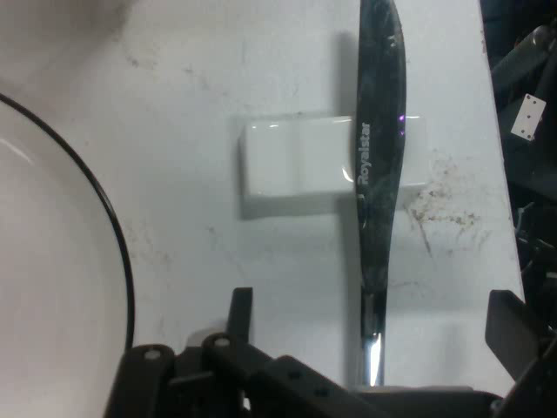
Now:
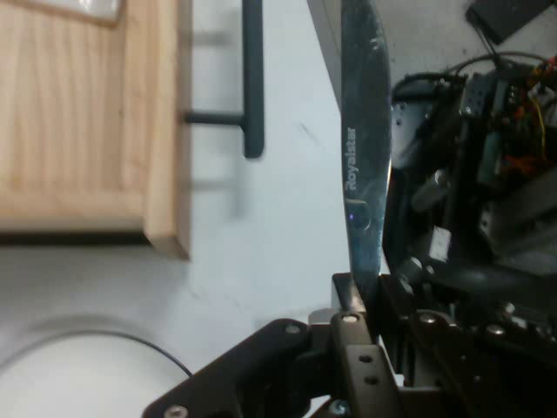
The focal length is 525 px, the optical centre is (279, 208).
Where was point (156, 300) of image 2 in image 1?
[64, 59]
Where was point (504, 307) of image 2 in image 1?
out of view
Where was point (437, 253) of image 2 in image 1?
[522, 130]
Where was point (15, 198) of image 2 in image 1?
out of view
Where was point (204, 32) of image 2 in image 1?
out of view
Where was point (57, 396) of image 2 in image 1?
out of view
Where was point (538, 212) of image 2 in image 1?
out of view
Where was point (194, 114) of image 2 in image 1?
out of view
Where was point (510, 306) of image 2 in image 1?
out of view
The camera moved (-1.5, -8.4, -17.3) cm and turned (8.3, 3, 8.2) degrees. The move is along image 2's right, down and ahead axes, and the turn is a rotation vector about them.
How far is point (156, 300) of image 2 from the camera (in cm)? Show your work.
Same point in image 1: (64, 59)
Lens distortion: small
Corrected for the turn = (64, 59) rotated by (-8.3, -3, -8.2) degrees = (24, 169)
Parallax in x = 24 - 156 = -132 px
Pixels from centre = 24 - 279 = -255 px
Depth = (focal length * move right - pixels from centre * move ahead) / parallax = (525 * (-1.5) - (-255) * (-17.3)) / (-132) = (-787.5 - 4411.5) / (-132) = -5199 / (-132) = 39.4 cm
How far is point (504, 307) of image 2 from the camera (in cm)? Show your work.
Same point in image 1: out of view, so can't triangulate
Depth by eye ≈ 72.4 cm
